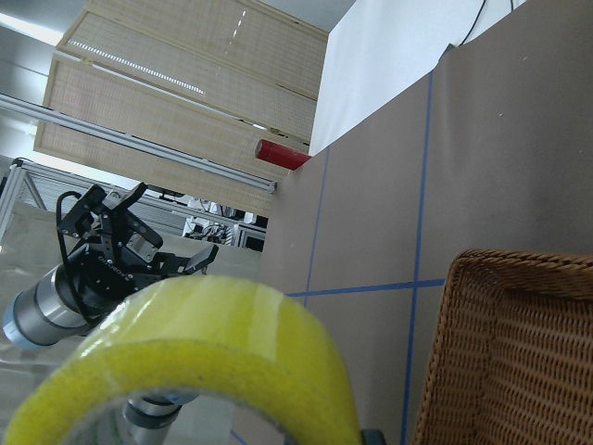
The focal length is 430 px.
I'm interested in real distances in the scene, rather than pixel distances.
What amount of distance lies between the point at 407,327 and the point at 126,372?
2.018ft

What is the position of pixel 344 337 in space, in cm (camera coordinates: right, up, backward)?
(9.3, -22.8, -83.3)

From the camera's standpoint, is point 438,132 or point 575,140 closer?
point 575,140

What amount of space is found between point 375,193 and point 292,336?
2.484 feet

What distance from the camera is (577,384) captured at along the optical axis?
15.95 inches

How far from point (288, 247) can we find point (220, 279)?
1.087m

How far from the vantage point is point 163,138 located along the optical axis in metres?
1.737

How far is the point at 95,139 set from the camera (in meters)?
1.680

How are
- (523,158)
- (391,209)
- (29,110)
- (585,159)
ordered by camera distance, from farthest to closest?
1. (29,110)
2. (391,209)
3. (523,158)
4. (585,159)

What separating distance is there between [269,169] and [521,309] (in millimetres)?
1322

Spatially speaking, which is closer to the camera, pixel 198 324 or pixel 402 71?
pixel 198 324

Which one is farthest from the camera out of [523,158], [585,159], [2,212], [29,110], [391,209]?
[2,212]

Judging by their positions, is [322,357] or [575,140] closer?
[322,357]

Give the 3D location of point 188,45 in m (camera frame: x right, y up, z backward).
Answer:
(-0.462, 0.748, -1.824)

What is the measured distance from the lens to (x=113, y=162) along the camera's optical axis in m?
1.724

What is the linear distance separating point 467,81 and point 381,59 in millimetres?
557

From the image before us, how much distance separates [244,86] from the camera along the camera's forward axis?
1878mm

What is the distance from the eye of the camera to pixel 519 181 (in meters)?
0.543

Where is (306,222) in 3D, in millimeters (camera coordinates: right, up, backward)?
(26, -3, -1161)

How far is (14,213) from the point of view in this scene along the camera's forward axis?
1626 millimetres

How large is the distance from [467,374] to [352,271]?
0.381 meters

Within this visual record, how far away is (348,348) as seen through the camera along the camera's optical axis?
2.649ft

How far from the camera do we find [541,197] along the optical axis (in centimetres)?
50.7
